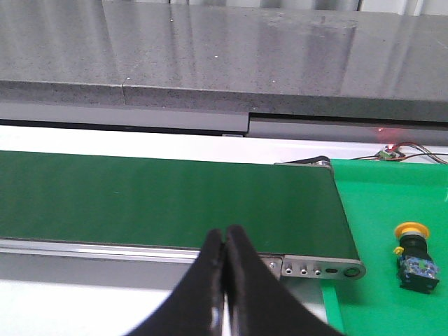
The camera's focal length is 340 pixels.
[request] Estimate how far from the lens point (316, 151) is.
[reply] 0.612 meters.
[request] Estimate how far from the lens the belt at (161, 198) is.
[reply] 0.413 meters.
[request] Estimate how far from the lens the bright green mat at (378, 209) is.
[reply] 0.494 meters.
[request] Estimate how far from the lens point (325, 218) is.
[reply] 0.388 meters.
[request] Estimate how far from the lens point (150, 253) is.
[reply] 0.365 meters.
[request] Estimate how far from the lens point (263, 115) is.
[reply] 0.626 meters.
